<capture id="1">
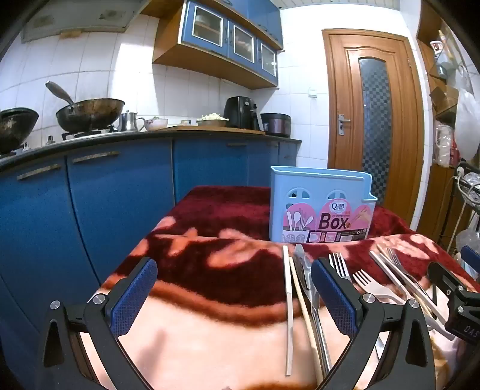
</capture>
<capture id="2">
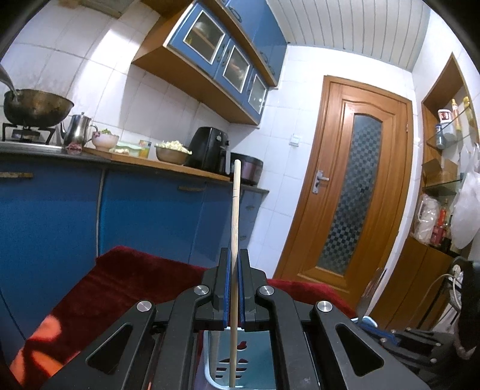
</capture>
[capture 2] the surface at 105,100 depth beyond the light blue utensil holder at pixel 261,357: 51cm
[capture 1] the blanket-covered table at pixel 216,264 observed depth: 22cm
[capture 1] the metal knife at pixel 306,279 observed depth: 18cm
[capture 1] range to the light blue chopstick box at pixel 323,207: 25cm
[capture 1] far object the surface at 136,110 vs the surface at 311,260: the surface at 136,110
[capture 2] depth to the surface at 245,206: 125cm
